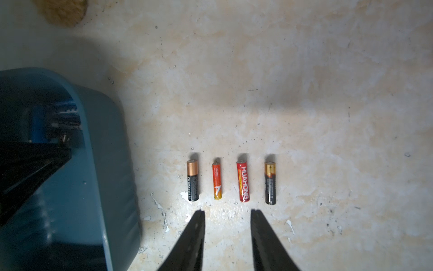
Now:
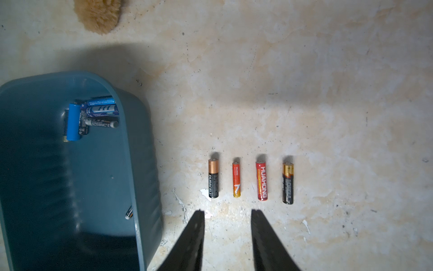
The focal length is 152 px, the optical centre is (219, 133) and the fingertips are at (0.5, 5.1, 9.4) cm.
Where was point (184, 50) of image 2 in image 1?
[158, 44]
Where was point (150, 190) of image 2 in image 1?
[124, 195]
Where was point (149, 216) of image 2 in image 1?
[122, 222]
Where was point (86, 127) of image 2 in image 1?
[53, 130]
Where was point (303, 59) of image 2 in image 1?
[283, 52]
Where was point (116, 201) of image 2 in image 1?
[90, 208]
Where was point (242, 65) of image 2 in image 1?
[220, 60]
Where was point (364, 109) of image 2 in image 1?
[346, 104]
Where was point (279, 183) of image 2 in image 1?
[261, 183]
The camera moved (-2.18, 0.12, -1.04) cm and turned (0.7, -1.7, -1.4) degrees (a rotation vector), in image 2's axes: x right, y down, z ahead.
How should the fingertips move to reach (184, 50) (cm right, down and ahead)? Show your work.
Match in image 1: (158, 44)
Lens distortion: small
Without the rotation = (158, 44) rotated by (-0.7, 1.7, 1.4) degrees = (166, 46)
Disparity in x = 166 - 184 = -18 px
Pixels from centre = 166 - 219 = -53 px
Depth = (focal length * move right - pixels from centre * move ahead) / disparity = (152 * (-2.18) - (-53) * (-1.04)) / (-18) = (-331.36 - 55.12) / (-18) = -386.48 / (-18) = 21.5 cm
Right of the camera ~ -5.0 cm
Down from the camera ~ -11.0 cm
From the fingertips = (right, down, depth) - fingertips = (-5.0, -11.0, 21.5) - (0.5, 5.1, 9.4) = (-5.5, -16.1, 12.1) cm
Between the fingers? no
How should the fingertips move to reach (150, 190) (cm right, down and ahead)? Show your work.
Match in image 1: (124, 195)
Lens distortion: small
Without the rotation = (124, 195) rotated by (-0.7, 1.7, 1.4) degrees = (128, 194)
Disparity in x = 128 - 150 = -22 px
Pixels from centre = 128 - 219 = -91 px
Depth = (focal length * move right - pixels from centre * move ahead) / disparity = (152 * (-2.18) - (-91) * (-1.04)) / (-22) = (-331.36 - 94.64) / (-22) = -426 / (-22) = 19.4 cm
Right of the camera ~ -8.9 cm
Down from the camera ~ 6.8 cm
From the fingertips = (right, down, depth) - fingertips = (-8.9, 6.8, 19.4) - (0.5, 5.1, 9.4) = (-9.4, 1.7, 10.0) cm
Between the fingers? no
